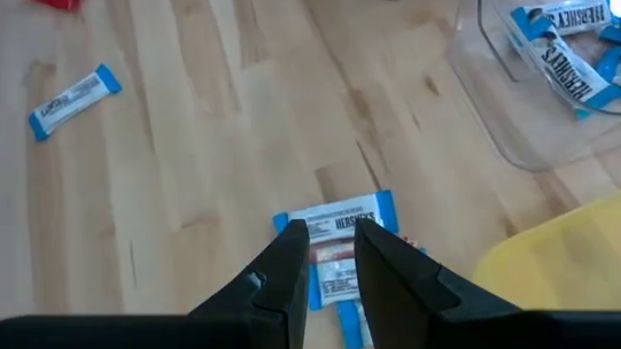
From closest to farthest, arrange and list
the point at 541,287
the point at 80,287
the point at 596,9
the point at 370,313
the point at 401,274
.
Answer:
the point at 401,274 → the point at 370,313 → the point at 541,287 → the point at 80,287 → the point at 596,9

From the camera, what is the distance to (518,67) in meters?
0.343

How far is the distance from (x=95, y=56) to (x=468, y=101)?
37.9 centimetres

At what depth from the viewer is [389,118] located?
1.095 feet

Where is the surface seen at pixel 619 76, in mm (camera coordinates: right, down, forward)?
(254, -81, 309)

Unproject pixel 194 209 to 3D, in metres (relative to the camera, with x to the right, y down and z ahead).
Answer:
(-0.098, 0.030, 0.316)

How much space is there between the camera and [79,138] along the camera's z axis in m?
0.354

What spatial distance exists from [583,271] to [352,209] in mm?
172

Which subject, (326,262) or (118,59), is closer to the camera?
(326,262)

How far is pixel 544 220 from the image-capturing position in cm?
28.9

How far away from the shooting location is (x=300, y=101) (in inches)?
13.72

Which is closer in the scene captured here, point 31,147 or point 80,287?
point 80,287

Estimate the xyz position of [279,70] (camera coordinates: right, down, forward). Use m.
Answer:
(-0.030, -0.101, 0.365)

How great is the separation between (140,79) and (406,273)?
0.375m

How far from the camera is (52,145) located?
0.353 m

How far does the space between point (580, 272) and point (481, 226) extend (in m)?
0.073

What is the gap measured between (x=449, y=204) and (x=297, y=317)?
10.12 inches

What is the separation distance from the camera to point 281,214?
0.302 meters

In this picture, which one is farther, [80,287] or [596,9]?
[596,9]

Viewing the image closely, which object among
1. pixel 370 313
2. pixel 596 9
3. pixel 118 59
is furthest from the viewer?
pixel 118 59

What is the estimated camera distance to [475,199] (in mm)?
300

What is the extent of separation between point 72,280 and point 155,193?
3.74 inches

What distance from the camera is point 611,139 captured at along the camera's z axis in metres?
0.309
